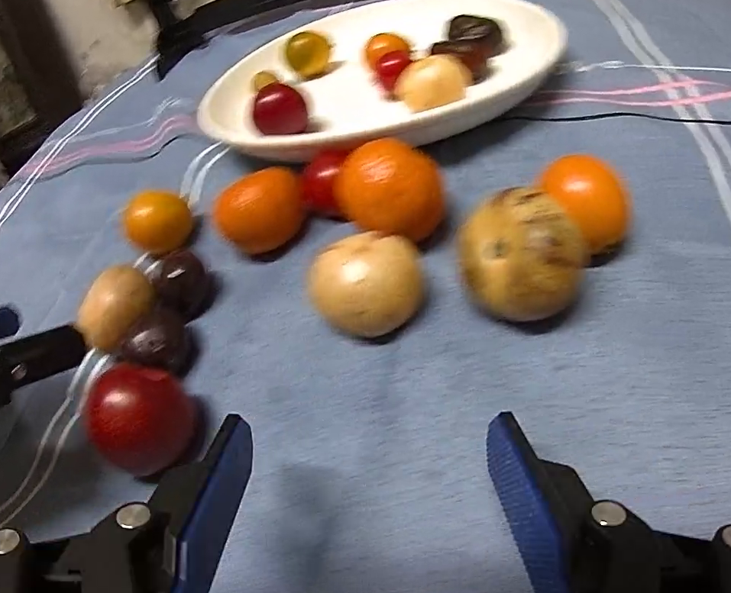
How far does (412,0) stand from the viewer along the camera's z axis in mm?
360

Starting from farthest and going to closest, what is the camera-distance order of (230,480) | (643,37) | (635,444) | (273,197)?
(643,37) > (273,197) > (635,444) > (230,480)

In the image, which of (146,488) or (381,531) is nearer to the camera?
(381,531)

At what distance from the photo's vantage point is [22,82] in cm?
119.9

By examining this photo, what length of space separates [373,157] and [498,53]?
189 mm

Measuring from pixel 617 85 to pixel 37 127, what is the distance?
1847 mm

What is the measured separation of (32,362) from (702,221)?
10.91 inches

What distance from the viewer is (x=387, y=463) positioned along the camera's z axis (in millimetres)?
138

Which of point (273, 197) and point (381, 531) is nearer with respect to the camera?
point (381, 531)

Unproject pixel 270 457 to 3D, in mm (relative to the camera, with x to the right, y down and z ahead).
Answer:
(-32, 54, 149)

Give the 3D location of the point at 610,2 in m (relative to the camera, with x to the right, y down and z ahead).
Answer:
(0.224, -0.272, 0.327)

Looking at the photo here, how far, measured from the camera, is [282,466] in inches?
5.74

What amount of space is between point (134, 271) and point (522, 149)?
0.649 ft

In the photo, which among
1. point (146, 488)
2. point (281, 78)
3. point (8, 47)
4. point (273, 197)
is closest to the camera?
point (146, 488)

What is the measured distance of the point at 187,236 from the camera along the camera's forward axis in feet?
0.818

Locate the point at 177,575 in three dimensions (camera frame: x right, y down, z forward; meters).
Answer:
(-0.031, 0.046, 0.063)

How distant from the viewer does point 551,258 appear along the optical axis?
13.4 centimetres

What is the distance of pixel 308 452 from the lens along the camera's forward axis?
147mm

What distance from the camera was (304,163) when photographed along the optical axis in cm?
26.7

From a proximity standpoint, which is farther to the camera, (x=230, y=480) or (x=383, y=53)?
(x=383, y=53)

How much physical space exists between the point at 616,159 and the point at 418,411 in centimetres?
15.6

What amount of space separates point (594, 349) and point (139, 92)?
60.0 cm

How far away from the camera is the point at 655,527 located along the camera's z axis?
0.100 metres
